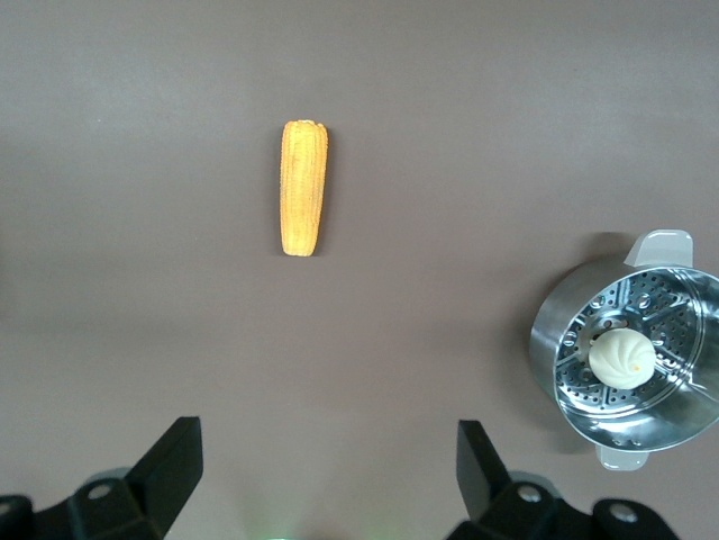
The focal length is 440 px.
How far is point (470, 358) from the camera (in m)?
0.59
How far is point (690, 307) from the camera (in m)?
0.55
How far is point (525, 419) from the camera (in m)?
0.61
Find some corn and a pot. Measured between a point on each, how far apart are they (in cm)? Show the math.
Corn: at (303, 165), depth ≈ 48.3 cm
Pot: at (649, 293), depth ≈ 56.3 cm
Gap in the image plane ≈ 46.4 cm
Depth gap = 56.3 − 48.3 = 8.0 cm
Total distance = √(gap in the image plane² + depth gap²) = √(46.4² + 8.0²) = 47.1 cm
